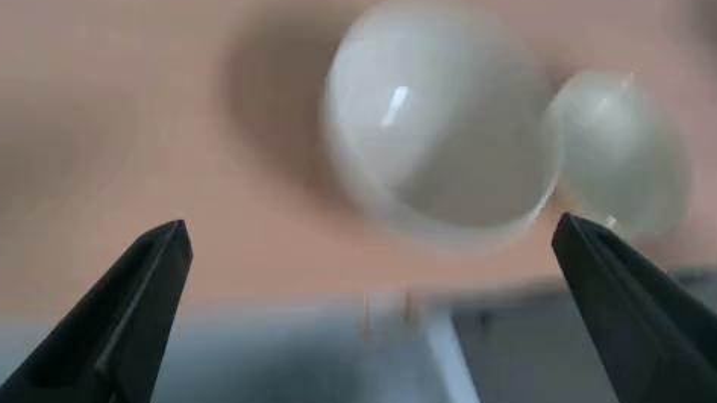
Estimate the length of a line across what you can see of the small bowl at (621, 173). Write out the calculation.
Actual span ≈ 14.0 cm
Endpoints: (603, 73), (633, 239)
Span in pixels = √((633 − 603)² + (239 − 73)²) = 169 px
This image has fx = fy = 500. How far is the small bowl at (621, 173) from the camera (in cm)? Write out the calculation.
Distance from the camera = focal length × actual span / span in pixels = 500 × 14.0 / 169 = 41.4 cm
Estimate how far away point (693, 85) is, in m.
0.49
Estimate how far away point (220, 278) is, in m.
0.28
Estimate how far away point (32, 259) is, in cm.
25.3
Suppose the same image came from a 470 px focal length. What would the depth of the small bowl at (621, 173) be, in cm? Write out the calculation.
Distance from the camera = focal length × actual span / span in pixels = 470 × 14.0 / 169 = 38.9 cm
